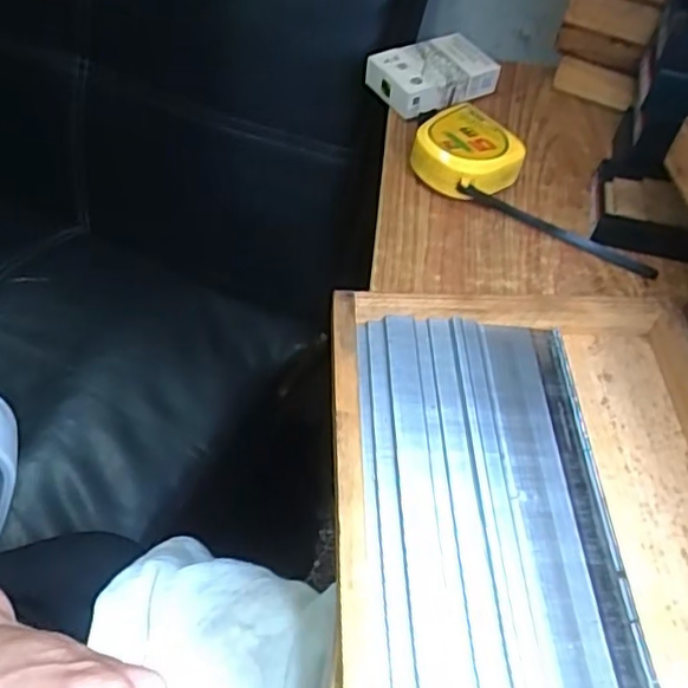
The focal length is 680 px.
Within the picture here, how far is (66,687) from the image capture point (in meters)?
0.213

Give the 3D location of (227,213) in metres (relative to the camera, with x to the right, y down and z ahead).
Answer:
(-0.156, -0.175, 0.917)

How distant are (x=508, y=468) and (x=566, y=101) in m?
0.348

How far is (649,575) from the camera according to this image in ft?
1.036

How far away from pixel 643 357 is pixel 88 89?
29.18 inches

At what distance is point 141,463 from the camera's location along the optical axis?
73.0cm

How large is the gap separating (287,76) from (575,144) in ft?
1.154

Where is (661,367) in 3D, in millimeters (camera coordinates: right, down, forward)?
(178, 13, 384)

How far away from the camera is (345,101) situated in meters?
0.702

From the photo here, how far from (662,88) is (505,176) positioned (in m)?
0.107

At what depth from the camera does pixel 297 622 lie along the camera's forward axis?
1.366 feet

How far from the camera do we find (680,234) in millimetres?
433

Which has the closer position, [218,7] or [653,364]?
[653,364]

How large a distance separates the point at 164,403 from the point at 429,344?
47.6 cm

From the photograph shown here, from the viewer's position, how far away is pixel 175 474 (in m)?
0.731

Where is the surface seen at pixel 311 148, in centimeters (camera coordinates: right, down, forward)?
(-3.7, -22.2, 77.5)

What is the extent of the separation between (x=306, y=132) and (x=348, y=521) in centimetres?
55.6

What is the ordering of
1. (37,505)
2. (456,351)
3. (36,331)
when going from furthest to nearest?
(36,331), (37,505), (456,351)

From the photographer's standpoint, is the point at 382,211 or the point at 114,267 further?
the point at 114,267

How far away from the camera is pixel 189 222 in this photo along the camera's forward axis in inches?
36.58

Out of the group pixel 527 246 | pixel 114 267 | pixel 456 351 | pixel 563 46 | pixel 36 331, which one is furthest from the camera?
pixel 114 267

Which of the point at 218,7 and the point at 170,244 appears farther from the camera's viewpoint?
the point at 170,244

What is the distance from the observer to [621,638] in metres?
0.295
